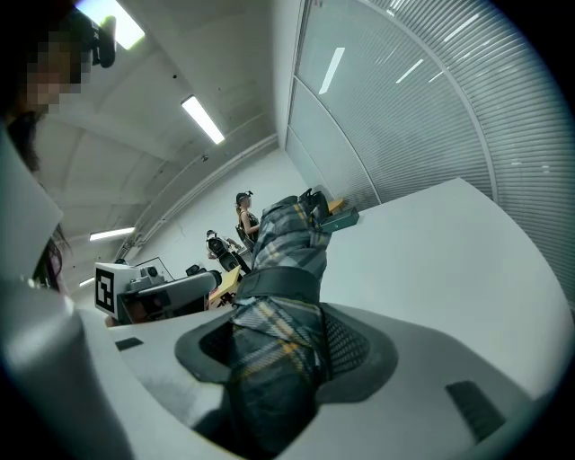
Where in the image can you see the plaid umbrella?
(279,260)

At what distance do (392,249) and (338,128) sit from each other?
4.702ft

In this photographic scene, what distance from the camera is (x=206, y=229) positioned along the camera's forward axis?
3396 mm

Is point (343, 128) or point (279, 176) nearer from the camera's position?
point (343, 128)

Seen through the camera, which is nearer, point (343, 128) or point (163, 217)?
point (343, 128)

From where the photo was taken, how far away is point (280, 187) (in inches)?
132.44

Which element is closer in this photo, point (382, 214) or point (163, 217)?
point (382, 214)

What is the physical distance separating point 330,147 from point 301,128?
0.699m

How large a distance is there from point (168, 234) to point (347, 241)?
4.748 m

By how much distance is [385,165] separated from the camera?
98.0 centimetres

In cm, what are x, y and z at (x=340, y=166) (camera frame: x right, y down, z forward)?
(68.7, -86.7, 163.8)

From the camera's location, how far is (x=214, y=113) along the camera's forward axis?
2.117 meters

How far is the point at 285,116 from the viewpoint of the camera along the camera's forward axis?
193.3 cm

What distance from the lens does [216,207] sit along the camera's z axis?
3354 millimetres

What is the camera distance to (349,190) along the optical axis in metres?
1.772

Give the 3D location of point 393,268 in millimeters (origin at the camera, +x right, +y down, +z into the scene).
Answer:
(300, 103, 327)

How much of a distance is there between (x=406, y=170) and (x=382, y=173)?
27.7 centimetres

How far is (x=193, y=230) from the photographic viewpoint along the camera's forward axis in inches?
132.96
